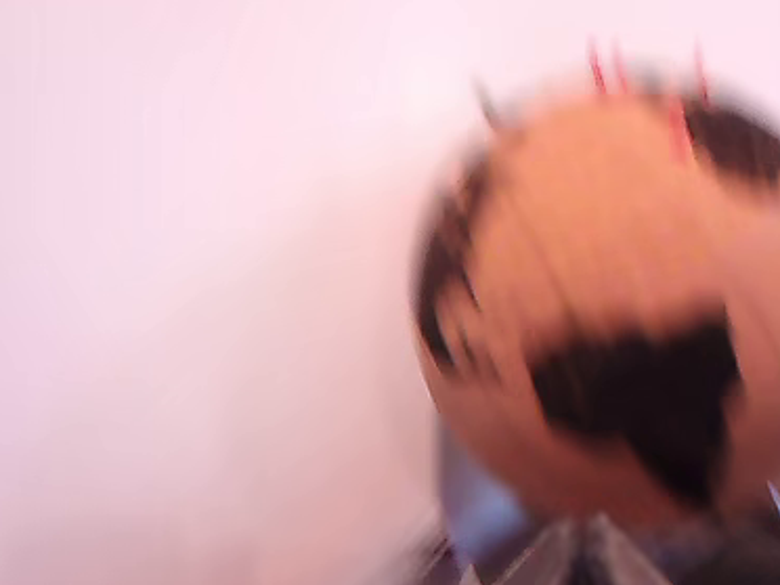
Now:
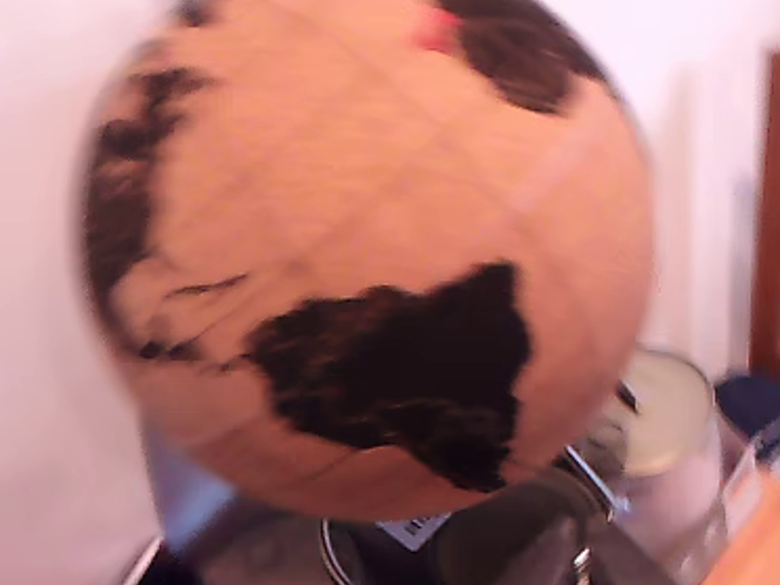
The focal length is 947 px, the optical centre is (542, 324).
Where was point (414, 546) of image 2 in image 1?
hidden
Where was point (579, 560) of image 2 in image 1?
on the gripper
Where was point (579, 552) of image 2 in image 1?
on the gripper
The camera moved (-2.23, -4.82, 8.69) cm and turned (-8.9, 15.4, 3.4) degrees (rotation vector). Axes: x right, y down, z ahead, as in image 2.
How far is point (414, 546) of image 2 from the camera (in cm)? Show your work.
Same point in image 1: hidden, so can't triangulate
Depth by eye ≈ 50.4 cm
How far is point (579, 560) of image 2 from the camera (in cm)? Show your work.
Same point in image 1: it moves with the camera, so can't triangulate
Depth by eye ≈ 11.7 cm
